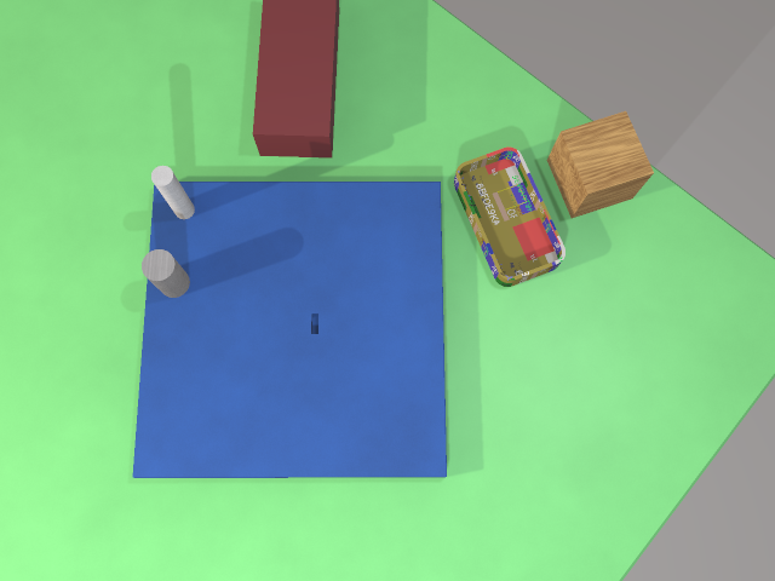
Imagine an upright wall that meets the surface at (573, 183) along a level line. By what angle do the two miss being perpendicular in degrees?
90

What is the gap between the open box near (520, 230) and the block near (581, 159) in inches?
0.7

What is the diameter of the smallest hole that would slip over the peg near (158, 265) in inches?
0.8

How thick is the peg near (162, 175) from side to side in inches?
0.5

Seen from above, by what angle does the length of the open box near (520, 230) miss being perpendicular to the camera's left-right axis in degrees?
24

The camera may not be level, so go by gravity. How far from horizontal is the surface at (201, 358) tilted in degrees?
0

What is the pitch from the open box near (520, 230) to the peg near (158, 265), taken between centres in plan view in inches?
8.5

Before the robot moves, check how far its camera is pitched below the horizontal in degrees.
75

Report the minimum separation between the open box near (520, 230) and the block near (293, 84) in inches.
3.2

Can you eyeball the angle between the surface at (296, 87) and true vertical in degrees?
90

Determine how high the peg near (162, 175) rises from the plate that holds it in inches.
2.2

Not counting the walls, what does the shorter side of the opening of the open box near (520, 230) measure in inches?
1.6

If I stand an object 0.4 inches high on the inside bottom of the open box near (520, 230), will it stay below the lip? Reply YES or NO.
YES

